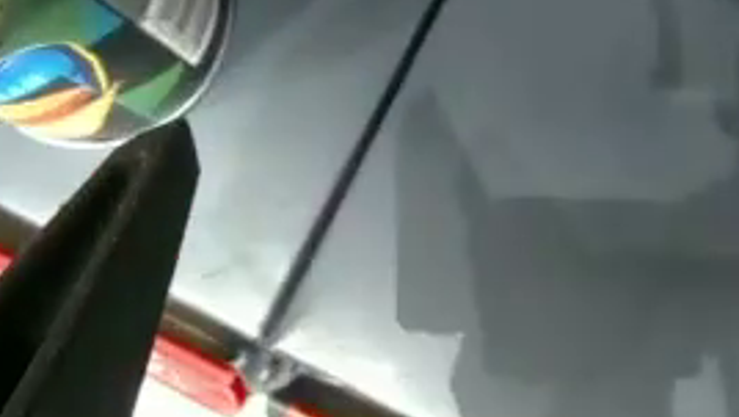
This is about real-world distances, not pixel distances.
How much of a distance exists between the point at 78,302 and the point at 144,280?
0.02 metres

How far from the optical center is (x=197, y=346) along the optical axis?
237mm

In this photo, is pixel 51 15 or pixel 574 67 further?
pixel 574 67

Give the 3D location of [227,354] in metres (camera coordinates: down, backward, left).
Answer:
(0.036, -0.233, 0.034)

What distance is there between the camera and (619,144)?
0.22 m

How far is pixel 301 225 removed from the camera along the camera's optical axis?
0.23 meters

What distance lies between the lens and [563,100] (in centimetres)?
22.1

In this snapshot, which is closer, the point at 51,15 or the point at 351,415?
the point at 51,15

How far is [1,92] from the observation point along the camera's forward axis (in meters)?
0.18

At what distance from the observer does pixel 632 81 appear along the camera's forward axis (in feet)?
0.72

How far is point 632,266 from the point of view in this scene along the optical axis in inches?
8.33

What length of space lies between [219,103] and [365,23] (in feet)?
0.14

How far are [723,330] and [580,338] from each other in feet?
0.11

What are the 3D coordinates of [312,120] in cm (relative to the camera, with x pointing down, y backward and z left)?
(-2.2, -23.2, 1.3)

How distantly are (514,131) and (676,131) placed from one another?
0.04m

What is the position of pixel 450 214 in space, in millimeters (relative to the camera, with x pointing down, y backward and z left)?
(1, -222, -21)

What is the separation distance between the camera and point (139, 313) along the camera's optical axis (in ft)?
0.34

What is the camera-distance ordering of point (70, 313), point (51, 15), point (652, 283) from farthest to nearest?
point (652, 283), point (51, 15), point (70, 313)

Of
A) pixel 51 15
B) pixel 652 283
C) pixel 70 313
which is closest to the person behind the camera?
pixel 70 313

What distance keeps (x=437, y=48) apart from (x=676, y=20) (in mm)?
61

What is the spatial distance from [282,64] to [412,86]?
0.03 metres

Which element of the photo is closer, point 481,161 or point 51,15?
point 51,15

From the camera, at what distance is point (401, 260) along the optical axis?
22.3 cm
